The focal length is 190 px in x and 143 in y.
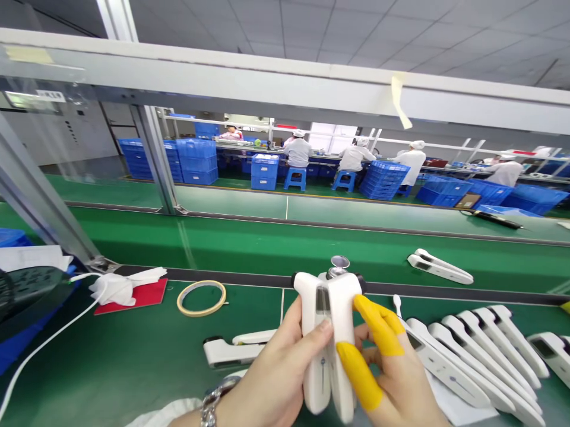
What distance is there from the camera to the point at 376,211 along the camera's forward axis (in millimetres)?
1227

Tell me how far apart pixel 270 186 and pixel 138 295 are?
295.7cm

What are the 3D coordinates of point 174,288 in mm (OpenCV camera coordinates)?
(-241, 217, 406)

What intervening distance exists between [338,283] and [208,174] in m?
3.479

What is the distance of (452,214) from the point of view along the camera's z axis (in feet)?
3.575

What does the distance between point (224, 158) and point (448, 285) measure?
489.3 centimetres

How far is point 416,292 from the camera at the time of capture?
484 millimetres

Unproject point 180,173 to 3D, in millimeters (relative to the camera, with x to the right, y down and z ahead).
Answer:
(-1779, -895, 3188)

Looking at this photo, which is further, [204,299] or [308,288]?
[204,299]

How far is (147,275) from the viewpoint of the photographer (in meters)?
0.418

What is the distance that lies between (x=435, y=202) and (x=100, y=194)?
417.5 cm

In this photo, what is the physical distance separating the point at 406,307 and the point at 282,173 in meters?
3.755

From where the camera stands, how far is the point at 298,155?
307.3 centimetres

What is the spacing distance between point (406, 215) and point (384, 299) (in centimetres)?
96.1

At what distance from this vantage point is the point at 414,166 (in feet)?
9.871

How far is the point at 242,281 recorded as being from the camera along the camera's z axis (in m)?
0.429

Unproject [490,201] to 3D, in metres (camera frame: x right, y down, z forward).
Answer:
(3.983, -0.318, 3.518)

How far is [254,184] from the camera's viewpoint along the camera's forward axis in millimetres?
3241

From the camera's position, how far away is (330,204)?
113.3 cm
